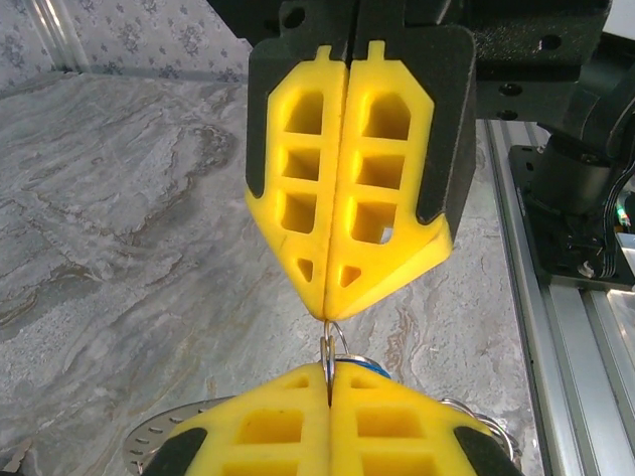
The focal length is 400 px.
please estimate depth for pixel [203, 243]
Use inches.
13.7
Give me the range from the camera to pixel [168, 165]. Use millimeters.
441
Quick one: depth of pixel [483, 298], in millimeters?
297
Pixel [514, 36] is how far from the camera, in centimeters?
10.0
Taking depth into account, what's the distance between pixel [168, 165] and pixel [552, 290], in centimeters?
39.5
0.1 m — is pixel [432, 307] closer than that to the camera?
no
